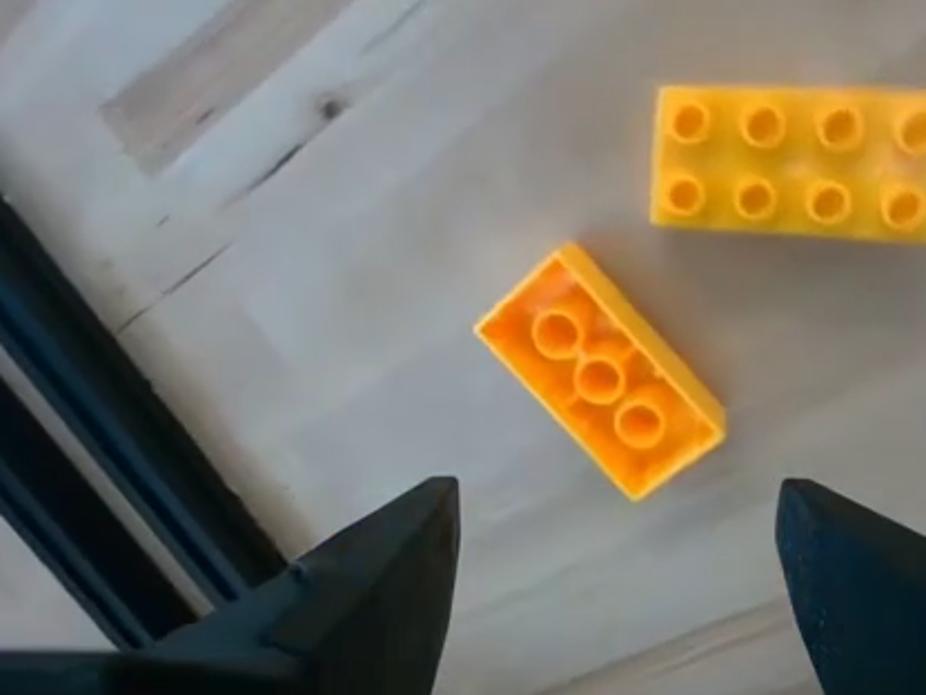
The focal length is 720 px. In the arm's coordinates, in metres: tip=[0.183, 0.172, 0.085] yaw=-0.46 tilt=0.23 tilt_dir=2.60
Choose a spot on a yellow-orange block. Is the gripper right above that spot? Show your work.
Yellow-orange block: pixel (564, 330)
Where the gripper would land: (681, 355)
Gap right in the image: about -0.030 m
Gap up in the image: about 0.007 m
Image right, in the arm's axes = (cos(yaw), sin(yaw)) = (cos(-0.46), sin(-0.46)) = (0.896, -0.444)
Image up, in the arm's axes = (-sin(yaw), cos(yaw)) = (0.444, 0.896)
Move = gap right * image right + gap up * image up = -0.030 * (0.896, -0.444) + 0.007 * (0.444, 0.896) = (-0.024, 0.020) m
Target = tip + move = (0.183, 0.172) + (-0.024, 0.020) = (0.159, 0.192) m
Distance to move = sqrt((-0.024)^2 + 0.020^2) = 0.031 m
Lined up (within 0.02 m)? 0.031 >= 0.02, so no
